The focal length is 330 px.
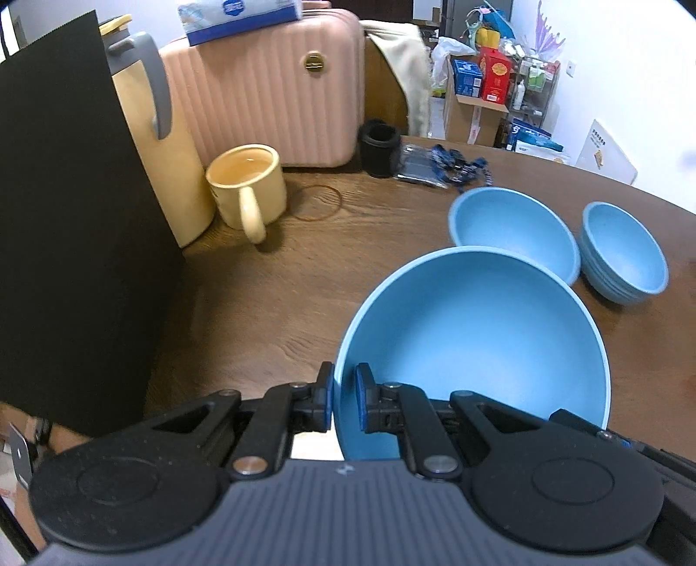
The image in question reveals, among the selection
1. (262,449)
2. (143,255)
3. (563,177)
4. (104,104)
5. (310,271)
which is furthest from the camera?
(563,177)

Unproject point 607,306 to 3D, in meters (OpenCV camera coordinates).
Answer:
(0.335, 0.022, 0.321)

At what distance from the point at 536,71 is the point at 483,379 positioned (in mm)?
1897

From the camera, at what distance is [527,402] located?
16.9 centimetres

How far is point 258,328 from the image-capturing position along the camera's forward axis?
32.7 centimetres

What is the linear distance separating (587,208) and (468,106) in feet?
5.161

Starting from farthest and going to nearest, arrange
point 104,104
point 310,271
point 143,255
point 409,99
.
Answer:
point 409,99 > point 310,271 > point 143,255 > point 104,104

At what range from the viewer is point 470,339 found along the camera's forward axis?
0.618 ft

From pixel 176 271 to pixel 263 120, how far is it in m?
0.231

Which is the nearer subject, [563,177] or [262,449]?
[262,449]

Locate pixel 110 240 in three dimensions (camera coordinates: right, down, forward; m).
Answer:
(-0.211, -0.043, 0.230)

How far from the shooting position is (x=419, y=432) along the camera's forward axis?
70 mm

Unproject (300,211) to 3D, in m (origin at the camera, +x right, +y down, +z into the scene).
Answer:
(-0.063, -0.103, 0.421)

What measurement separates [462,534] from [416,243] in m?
0.365

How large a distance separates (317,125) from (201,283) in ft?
0.831

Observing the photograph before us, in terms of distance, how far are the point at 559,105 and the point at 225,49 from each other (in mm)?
1888

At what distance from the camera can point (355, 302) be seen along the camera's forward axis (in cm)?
34.1

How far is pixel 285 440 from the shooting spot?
70mm

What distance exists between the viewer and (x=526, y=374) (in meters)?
0.175

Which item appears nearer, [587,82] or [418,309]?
[418,309]

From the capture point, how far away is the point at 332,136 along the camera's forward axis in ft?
1.327

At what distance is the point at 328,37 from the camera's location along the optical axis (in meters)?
0.288

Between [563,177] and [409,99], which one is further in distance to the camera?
[409,99]
